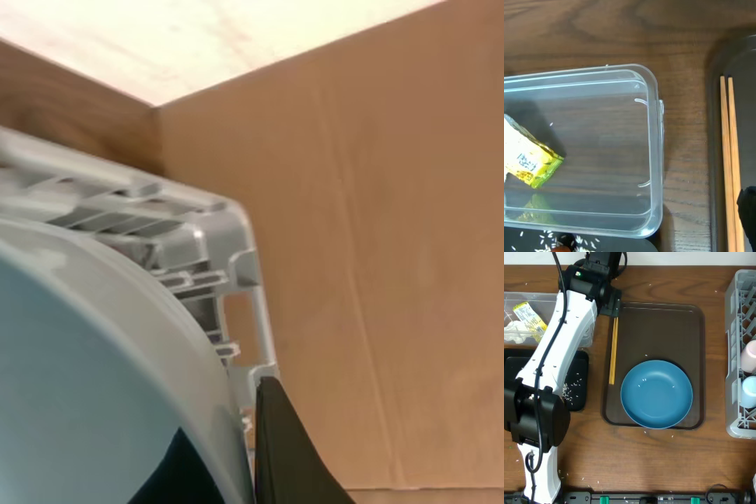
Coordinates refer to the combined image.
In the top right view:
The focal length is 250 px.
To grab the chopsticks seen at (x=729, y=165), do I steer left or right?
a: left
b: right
b

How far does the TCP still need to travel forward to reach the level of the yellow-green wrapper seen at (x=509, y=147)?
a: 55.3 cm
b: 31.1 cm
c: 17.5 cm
c

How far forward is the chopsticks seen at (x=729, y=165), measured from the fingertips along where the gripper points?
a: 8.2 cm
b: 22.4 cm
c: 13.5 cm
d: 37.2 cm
c

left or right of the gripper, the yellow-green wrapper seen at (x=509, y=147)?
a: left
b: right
a

